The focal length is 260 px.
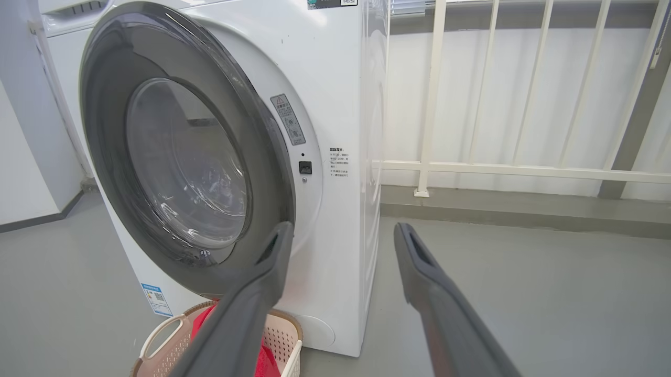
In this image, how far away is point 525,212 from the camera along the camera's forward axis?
1113mm

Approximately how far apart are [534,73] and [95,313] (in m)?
1.818

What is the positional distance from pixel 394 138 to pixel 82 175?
197.6cm

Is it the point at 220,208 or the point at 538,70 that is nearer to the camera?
the point at 220,208

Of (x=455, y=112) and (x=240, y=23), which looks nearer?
(x=240, y=23)

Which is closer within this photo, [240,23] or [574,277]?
[240,23]

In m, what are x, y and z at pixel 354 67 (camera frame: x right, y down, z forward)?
(0.028, -0.193, 0.344)

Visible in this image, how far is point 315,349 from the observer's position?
2.055 ft

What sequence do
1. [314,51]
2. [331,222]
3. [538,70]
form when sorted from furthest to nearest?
[538,70]
[331,222]
[314,51]

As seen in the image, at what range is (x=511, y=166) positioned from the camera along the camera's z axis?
3.870 ft

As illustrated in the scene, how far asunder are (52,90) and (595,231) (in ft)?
9.504

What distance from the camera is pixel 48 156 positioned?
4.512 feet

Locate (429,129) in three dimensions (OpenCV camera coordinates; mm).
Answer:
(440, -376, 1177)

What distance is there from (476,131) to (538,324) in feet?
2.743

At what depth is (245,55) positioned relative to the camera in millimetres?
387

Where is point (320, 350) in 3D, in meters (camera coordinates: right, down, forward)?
(-0.032, 0.341, 0.625)

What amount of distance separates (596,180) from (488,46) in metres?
0.819

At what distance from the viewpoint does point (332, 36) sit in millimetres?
336

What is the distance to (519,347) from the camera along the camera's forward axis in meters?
0.616

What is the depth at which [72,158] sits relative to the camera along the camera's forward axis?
1555 mm

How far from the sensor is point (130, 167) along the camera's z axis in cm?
51.2

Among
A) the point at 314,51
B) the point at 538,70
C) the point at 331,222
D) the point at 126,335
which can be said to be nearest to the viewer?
the point at 314,51

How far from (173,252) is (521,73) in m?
1.431
